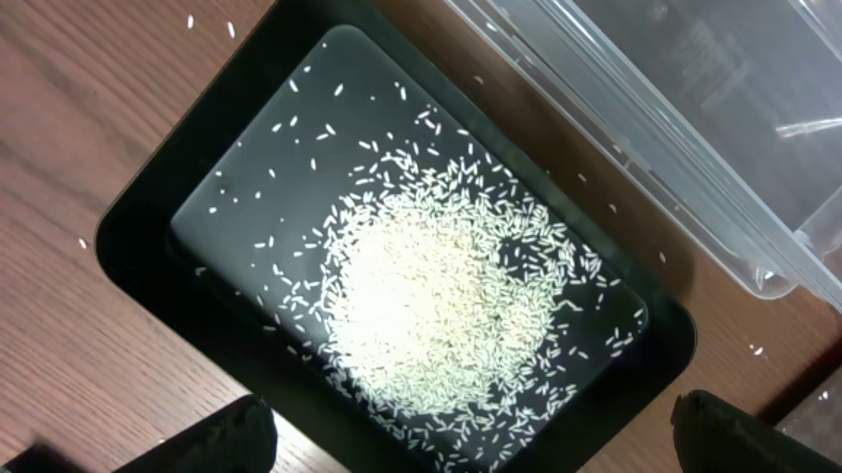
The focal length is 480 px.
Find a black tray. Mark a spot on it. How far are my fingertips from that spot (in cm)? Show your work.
Where the fingertips would meet: at (465, 418), depth: about 9.5 cm
Black tray: at (148, 266), depth: about 25.8 cm
Forward = object depth - fingertip depth = 25.8 - 9.5 = 16.3 cm
Right of the fingertips: about -17.6 cm
Down from the fingertips: about -2.5 cm
Total distance = sqrt(forward^2 + right^2 + down^2) = sqrt(16.3^2 + (-17.6)^2 + (-2.5)^2) = 24.1 cm
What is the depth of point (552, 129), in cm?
26.4
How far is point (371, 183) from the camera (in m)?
0.266
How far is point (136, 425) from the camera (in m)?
0.296
